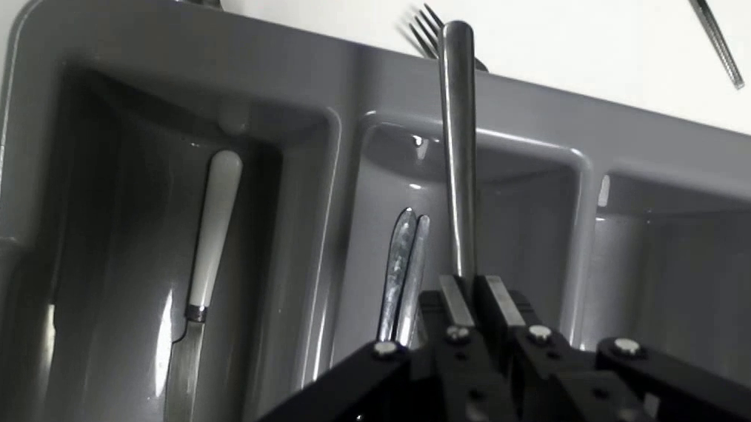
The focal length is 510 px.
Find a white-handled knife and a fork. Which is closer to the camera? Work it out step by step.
White-handled knife: at (215, 210), depth ≈ 30.4 cm
Fork: at (458, 137), depth ≈ 17.3 cm
Comparison: 17.3 < 30.4
Closer: fork
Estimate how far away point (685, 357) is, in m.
0.318
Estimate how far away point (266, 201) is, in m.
0.311
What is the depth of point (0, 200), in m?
0.202
